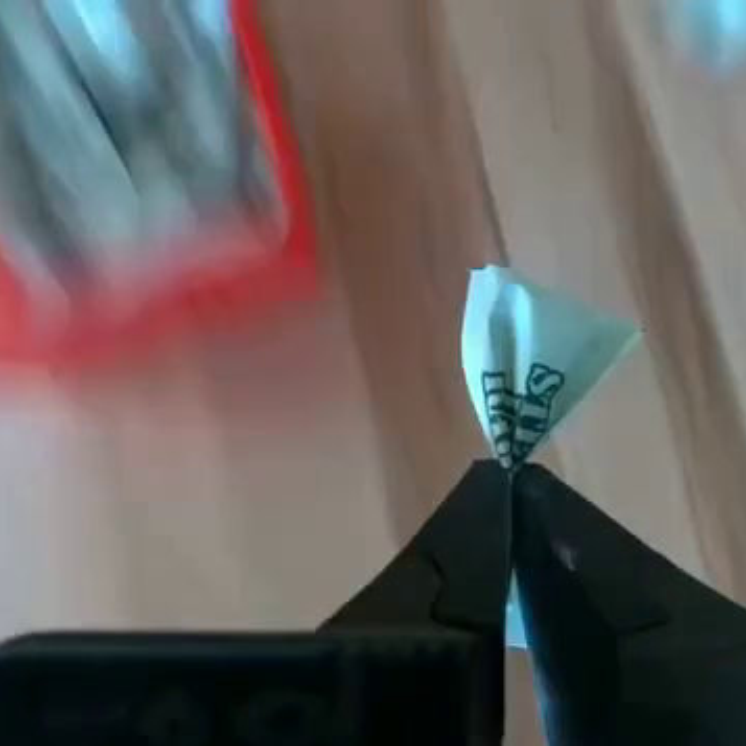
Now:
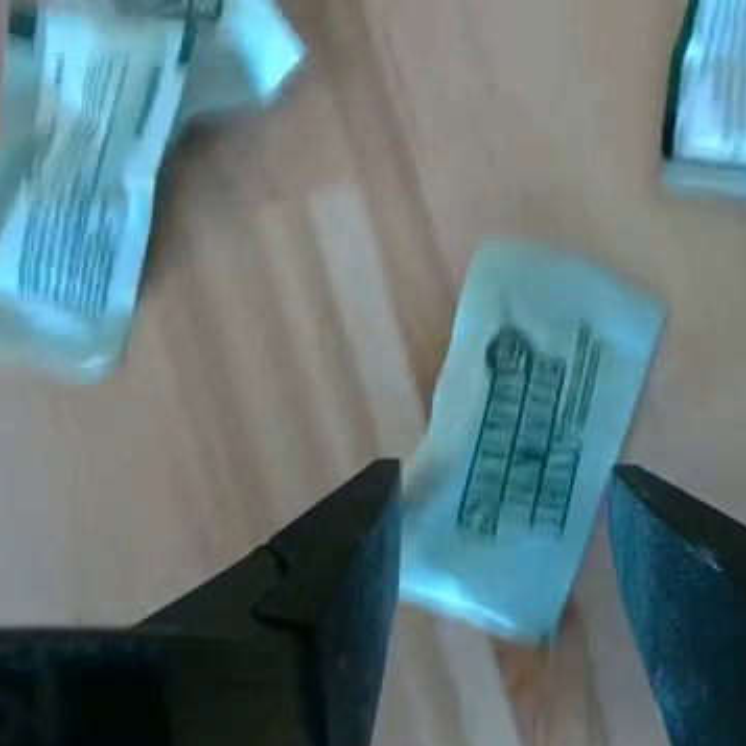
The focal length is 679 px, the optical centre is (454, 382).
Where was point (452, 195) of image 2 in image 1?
out of view
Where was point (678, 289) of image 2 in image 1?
out of view
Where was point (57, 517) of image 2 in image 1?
out of view
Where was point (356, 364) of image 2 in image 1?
out of view
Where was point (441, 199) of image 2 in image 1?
out of view
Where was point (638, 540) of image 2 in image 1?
on the gripper
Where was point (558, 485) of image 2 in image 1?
out of view
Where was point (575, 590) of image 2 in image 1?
out of view
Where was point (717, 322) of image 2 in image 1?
out of view
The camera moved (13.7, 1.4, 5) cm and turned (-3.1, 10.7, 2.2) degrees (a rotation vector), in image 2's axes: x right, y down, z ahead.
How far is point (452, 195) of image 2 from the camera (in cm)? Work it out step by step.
In image 1: out of view, so can't triangulate
Depth ≈ 12.0 cm
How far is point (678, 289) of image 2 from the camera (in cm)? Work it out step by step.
In image 1: out of view, so can't triangulate
Depth ≈ 11.9 cm
